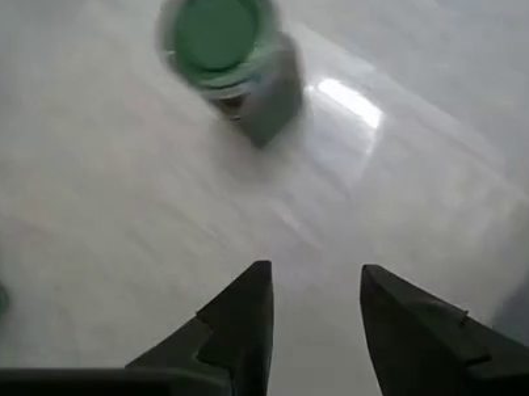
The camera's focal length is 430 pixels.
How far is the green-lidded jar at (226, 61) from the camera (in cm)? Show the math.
Physical span ≈ 3.8 cm
Endpoints: (199, 89), (276, 12)
Apparent span = √((276 − 199)² + (89 − 12)²) = 109 px
Depth = focal length × physical span ÷ apparent span = 430 × 3.8 ÷ 109 = 15.0 cm
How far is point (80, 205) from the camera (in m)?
0.266
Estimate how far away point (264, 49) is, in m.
0.148
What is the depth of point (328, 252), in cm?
24.9
